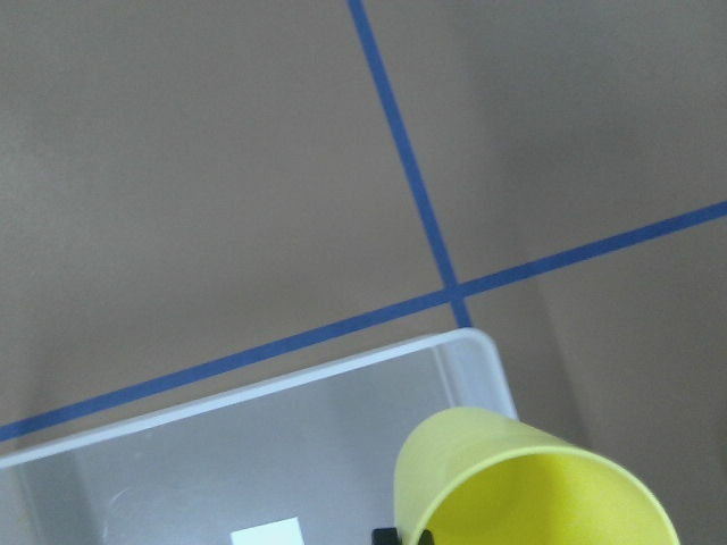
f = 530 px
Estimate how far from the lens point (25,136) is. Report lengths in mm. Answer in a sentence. Point (25,136) is at a depth of 357 millimetres.
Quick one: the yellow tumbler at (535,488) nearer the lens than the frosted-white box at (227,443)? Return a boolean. true
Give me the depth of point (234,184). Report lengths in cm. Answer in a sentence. In camera coordinates, point (234,184) has a depth of 35.8 centimetres.
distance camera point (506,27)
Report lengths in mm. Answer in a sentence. Point (506,27) sits 367 millimetres from the camera.
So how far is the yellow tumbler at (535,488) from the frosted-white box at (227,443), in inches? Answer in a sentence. From the yellow tumbler at (535,488) to the frosted-white box at (227,443) it is 8.2 inches.
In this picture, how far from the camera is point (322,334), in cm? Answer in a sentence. The range from the camera to point (322,334) is 35.5 centimetres.
